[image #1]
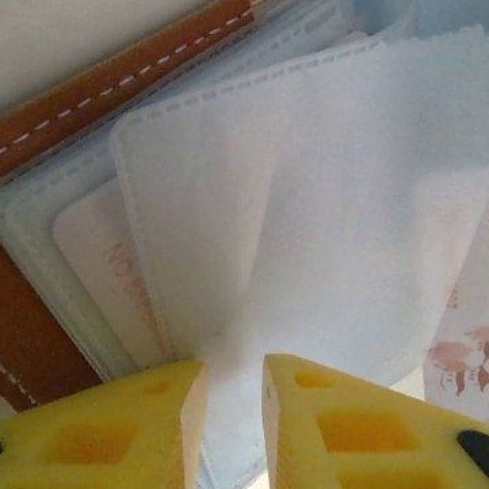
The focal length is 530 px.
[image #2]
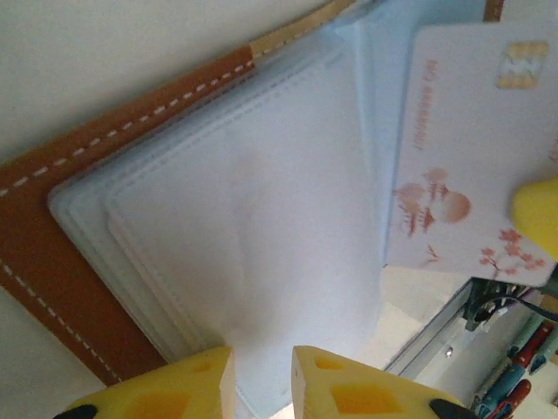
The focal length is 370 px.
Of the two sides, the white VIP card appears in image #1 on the left.
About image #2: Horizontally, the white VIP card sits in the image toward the right.
